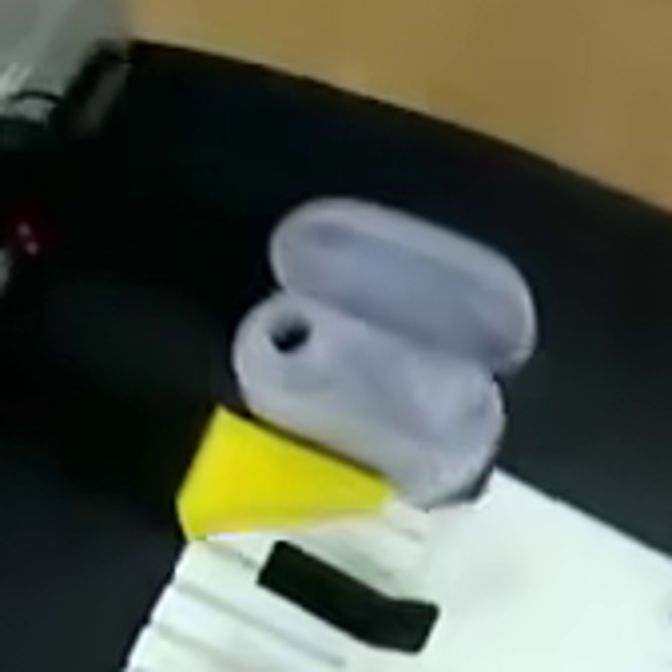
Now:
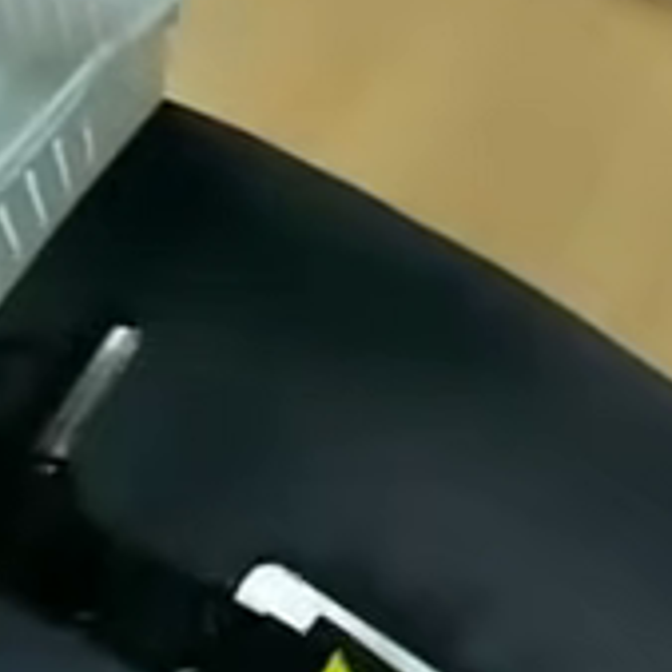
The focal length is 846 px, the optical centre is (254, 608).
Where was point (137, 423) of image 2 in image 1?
[150, 287]
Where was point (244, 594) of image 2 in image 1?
[266, 406]
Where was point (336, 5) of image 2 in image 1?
out of view
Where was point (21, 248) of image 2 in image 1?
hidden
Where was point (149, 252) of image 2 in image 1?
[141, 155]
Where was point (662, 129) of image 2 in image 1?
[621, 56]
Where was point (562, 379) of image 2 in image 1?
[526, 200]
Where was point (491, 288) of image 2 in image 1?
[448, 137]
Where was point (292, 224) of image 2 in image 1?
[263, 114]
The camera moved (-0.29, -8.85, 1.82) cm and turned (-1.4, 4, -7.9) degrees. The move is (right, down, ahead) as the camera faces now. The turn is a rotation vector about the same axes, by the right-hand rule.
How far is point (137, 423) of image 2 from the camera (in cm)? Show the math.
In image 1: (150, 287)
Lens distortion: too large to triangulate
Estimated depth ≈ 34.9 cm
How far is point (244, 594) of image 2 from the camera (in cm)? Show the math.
In image 1: (266, 406)
Lens distortion: small
With the camera's turn undone = (266, 406) rotated by (1.4, -4, 7.9) degrees = (236, 384)
Parallax in y = 384 − 594 = -210 px
Pixels from centre = 384 − 608 = -224 px
Depth = (focal length × move down − pixels from centre × move ahead) / parallax = (846 × (-8.85) − (-224) × 1.82) / (-210) = (-7487.1 − (-407.68)) / (-210) = -7079.42 / (-210) = 33.7 cm
